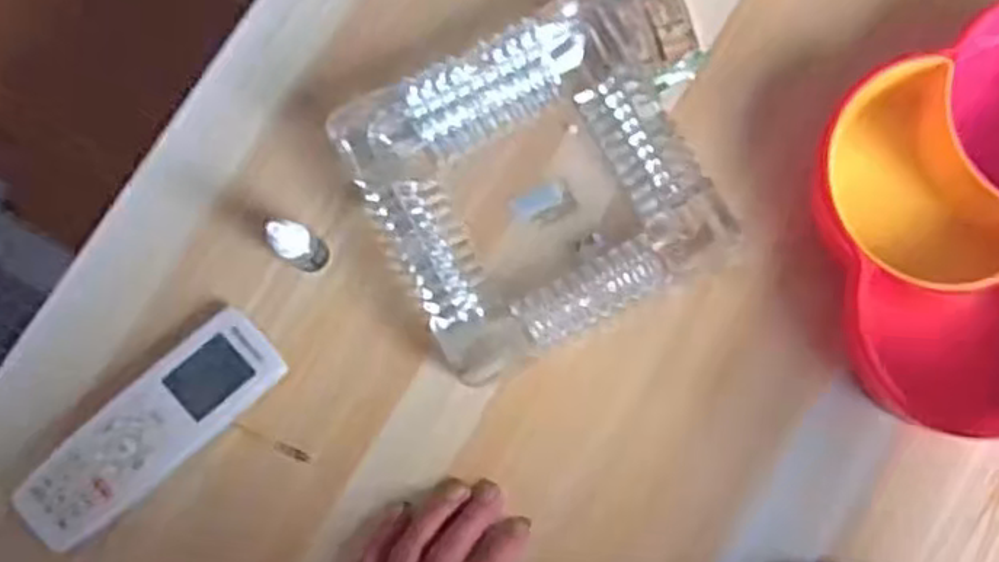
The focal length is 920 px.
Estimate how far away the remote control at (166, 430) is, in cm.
51.8
